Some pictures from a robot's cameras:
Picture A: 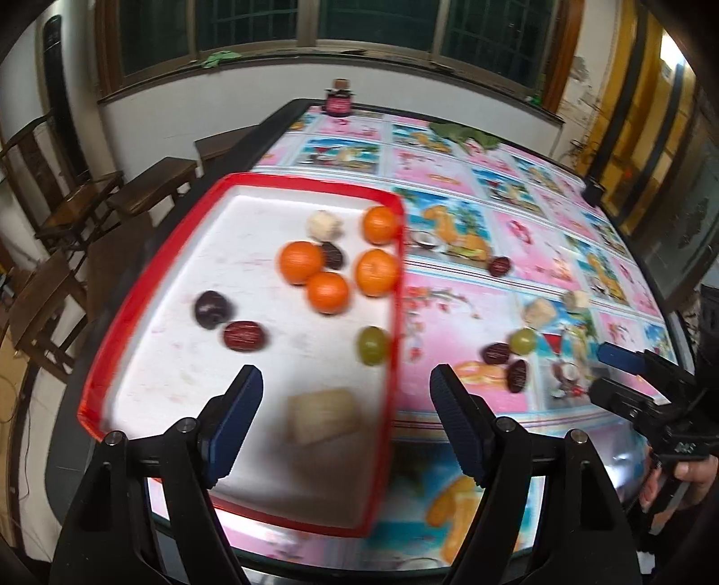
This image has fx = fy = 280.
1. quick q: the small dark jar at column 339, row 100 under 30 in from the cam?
Yes.
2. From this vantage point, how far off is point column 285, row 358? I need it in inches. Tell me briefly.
Roughly 7.3 in from the viewpoint.
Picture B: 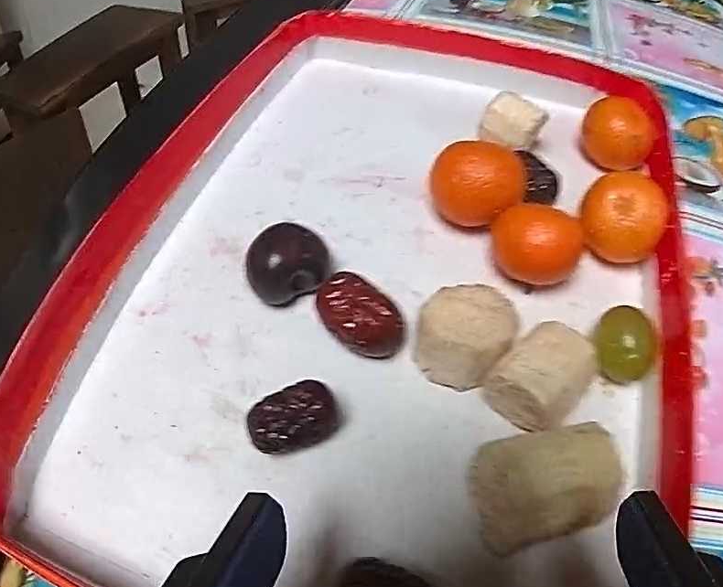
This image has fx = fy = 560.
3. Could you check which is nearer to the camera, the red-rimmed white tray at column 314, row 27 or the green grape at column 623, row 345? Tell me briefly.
Going with the green grape.
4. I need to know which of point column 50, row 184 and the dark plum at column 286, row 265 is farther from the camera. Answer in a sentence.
Point column 50, row 184, it's more distant.
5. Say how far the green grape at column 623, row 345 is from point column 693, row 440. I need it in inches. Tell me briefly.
Roughly 1.7 in in a straight line.
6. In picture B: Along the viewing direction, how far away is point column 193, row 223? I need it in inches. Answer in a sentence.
Its depth is about 9.0 in.
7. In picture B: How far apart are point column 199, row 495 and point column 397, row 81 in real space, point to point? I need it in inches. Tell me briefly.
About 9.1 in apart.
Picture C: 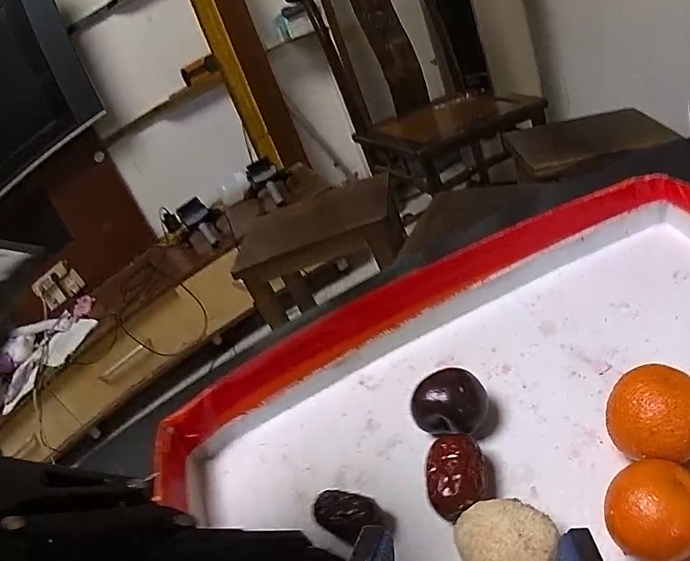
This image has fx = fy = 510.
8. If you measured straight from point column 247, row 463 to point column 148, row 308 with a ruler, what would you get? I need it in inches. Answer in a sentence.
It's about 57.9 in.
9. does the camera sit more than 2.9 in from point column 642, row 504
Yes.
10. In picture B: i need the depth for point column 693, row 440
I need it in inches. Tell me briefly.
Around 5.3 in.
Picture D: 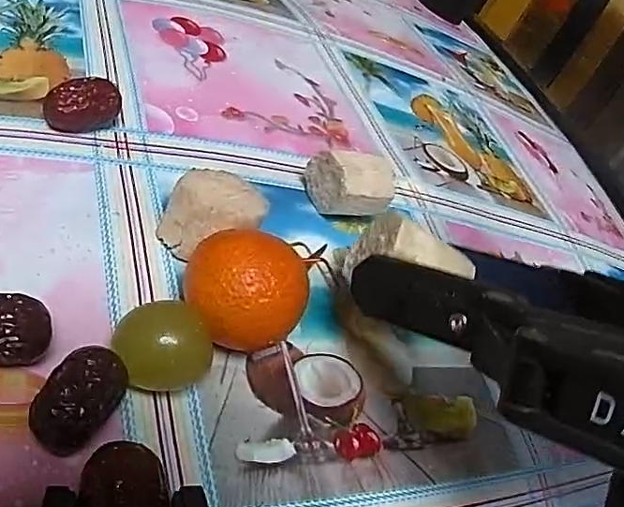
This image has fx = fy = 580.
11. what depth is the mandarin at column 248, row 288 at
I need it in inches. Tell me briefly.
About 5.9 in from the camera.
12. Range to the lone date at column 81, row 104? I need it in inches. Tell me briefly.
Around 7.6 in.
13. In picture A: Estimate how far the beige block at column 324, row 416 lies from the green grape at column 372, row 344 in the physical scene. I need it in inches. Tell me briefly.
2.3 in or so.
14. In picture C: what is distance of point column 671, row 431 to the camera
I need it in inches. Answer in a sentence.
That's 4.9 in.
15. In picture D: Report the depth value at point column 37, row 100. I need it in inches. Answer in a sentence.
That's 8.1 in.
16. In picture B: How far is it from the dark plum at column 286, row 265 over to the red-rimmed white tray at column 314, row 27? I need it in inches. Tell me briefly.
7.2 in
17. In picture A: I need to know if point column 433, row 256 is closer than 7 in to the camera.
No.
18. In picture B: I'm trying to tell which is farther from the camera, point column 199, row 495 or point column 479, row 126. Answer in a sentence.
Point column 479, row 126 sits farther back.
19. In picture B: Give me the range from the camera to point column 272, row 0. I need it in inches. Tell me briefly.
Estimated at 15.0 in.
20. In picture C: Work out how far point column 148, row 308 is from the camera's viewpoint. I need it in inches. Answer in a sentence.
I'd estimate 62.0 in.
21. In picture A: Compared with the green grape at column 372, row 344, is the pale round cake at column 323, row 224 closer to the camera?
No.
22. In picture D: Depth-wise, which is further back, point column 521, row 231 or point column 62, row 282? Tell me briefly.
point column 521, row 231
